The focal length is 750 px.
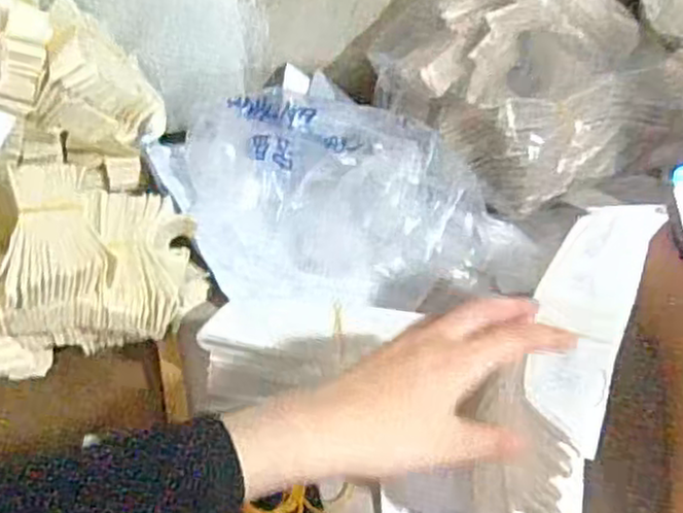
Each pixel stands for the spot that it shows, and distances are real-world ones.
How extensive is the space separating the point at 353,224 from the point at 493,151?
5.68 inches

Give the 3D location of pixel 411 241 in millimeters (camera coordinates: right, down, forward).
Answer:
(61, -13, 648)

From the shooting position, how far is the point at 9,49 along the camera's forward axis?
578 mm

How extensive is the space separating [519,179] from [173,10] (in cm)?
36.1

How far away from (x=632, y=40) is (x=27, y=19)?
0.578 m

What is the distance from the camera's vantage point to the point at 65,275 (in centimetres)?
51.0

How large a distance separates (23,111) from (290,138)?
0.234 meters

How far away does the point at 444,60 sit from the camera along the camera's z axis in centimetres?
70.6

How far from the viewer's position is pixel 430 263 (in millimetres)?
655

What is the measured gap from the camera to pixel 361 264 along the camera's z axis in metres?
0.646

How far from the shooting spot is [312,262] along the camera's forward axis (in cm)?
65.9

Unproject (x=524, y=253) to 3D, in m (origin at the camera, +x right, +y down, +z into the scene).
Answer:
(0.160, -0.002, 0.667)

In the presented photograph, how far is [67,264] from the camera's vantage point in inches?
20.15

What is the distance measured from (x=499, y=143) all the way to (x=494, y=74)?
3.57 inches

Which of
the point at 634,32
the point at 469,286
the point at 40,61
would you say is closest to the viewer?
the point at 40,61

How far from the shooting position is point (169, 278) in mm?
572

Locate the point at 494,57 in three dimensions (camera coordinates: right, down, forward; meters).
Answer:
(0.145, -0.189, 0.718)

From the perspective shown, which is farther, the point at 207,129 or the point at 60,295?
the point at 207,129

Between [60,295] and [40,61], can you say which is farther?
[40,61]

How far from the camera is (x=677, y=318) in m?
0.576

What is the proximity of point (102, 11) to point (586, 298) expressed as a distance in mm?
492

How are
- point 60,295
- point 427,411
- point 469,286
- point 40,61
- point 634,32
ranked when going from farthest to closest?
point 634,32, point 469,286, point 40,61, point 60,295, point 427,411
